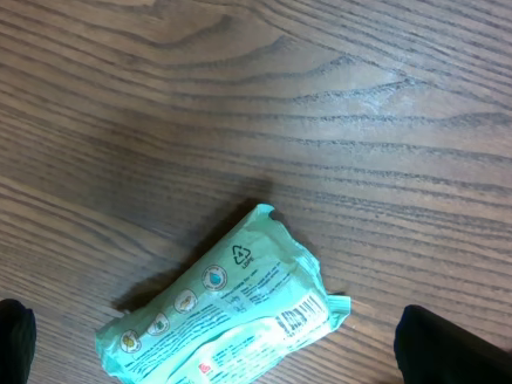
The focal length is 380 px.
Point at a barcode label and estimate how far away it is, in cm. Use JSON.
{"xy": [306, 315], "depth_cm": 19.7}
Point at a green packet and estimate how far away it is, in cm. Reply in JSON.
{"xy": [246, 308], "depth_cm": 19.3}
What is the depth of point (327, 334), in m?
0.219
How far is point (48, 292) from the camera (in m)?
0.232
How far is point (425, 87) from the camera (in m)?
0.187
